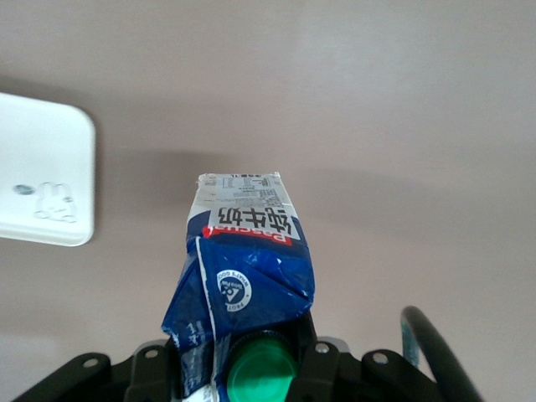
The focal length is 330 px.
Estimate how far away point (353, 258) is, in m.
0.555
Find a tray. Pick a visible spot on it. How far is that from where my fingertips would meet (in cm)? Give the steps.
Where the fingertips would meet: pixel (248, 320), depth ≈ 16.4 cm
Tray: pixel (42, 176), depth ≈ 47.6 cm
Forward = object depth − fingertip depth = 47.6 − 16.4 = 31.2 cm
Right of the fingertips ≈ -32.7 cm
Down from the fingertips ≈ -9.8 cm
Total distance = √(forward² + right² + down²) = √(31.2² + (-32.7)² + (-9.8)²) = 46.2 cm
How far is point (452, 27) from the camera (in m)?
0.432
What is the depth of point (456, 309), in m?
0.604
